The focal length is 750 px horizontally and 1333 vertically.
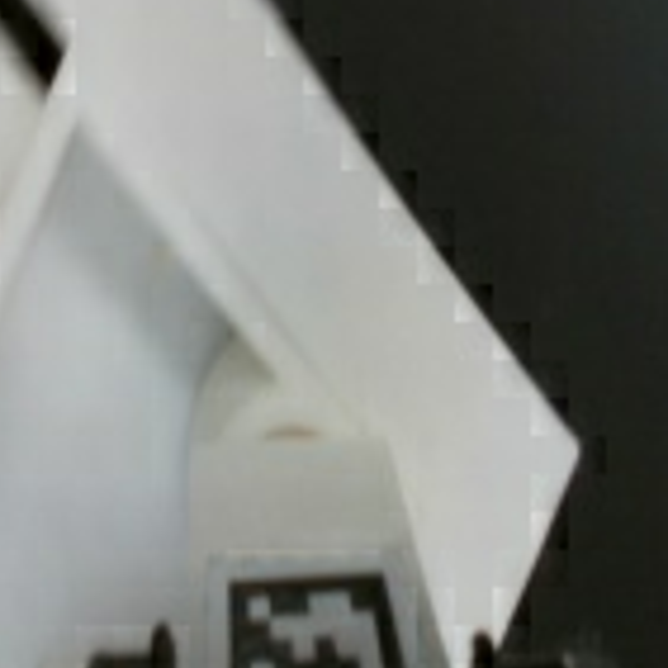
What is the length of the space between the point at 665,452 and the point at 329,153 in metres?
0.095

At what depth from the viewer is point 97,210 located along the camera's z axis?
5.32 inches

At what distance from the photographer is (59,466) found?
14.0 centimetres

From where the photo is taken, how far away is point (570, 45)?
0.152 metres

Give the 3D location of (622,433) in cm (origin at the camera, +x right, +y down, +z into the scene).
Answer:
(6.1, 1.2, 16.6)

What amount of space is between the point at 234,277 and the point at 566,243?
0.076 m

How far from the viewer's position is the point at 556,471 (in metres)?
0.131

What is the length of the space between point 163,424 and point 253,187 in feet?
0.137

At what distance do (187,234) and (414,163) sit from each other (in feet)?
0.174

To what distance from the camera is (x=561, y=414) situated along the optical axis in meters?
0.163

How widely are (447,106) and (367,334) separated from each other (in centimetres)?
4.1

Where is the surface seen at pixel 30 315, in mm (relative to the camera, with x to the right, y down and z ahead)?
(-56, -2, 135)

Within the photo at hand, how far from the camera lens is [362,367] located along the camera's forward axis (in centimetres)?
12.1

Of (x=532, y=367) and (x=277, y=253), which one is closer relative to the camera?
(x=277, y=253)

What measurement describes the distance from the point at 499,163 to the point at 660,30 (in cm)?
3.6

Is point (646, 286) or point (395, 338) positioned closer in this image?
point (395, 338)

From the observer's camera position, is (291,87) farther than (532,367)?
No

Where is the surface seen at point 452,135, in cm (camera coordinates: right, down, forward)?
(2.3, -2.2, 15.0)

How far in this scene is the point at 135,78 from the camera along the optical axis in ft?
0.357

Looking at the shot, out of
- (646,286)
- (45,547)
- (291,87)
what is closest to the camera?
(291,87)

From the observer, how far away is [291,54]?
0.368 feet

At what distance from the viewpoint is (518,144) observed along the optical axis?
0.501 ft

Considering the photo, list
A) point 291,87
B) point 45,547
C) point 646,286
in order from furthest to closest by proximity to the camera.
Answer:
point 646,286, point 45,547, point 291,87
